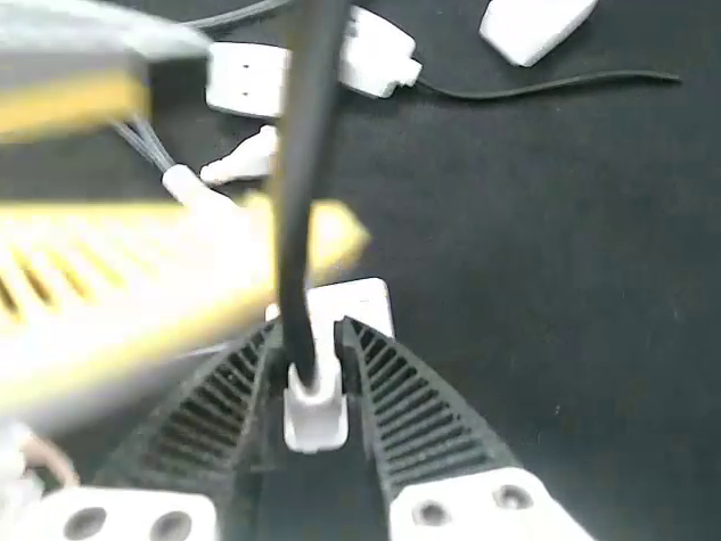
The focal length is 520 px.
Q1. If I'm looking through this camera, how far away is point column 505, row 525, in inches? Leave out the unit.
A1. 2.9

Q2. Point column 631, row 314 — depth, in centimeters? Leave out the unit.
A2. 22.4

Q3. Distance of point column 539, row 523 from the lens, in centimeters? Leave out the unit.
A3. 7.3

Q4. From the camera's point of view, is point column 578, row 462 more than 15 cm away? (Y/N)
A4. Y

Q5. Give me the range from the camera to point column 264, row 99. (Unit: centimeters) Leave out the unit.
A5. 23.6

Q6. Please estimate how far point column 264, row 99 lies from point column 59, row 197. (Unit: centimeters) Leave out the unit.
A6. 11.1

